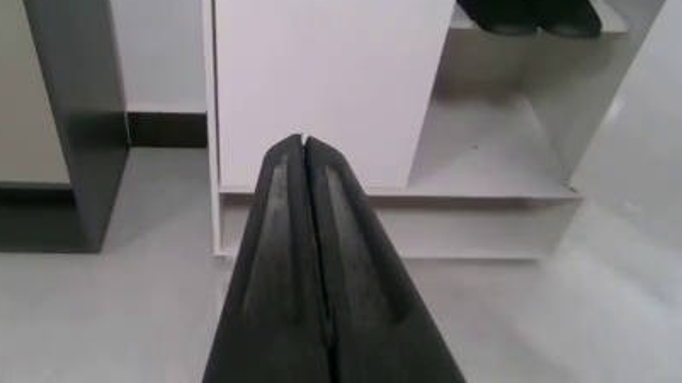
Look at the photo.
**Question:** How far does the camera sit from the spot at pixel (395, 181), in centimetres? Digits only.
**Answer:** 83.5

**Question:** In this picture, how far from the camera is the spot at pixel (482, 99), in centimetres? Digits only.
**Answer:** 102.1

**Question:** I want to know how far the spot at pixel (150, 348) is from the spot at pixel (460, 171). Report lengths in centimetres. Digits only.
**Answer:** 53.4

**Question:** Give me the depth of the spot at pixel (460, 171). Report lengths in centimetres. Digits only.
**Answer:** 90.3

**Question:** What distance is there between the spot at pixel (482, 99) and the spot at pixel (395, 181), in centimetres? Digits only.
**Answer:** 28.8

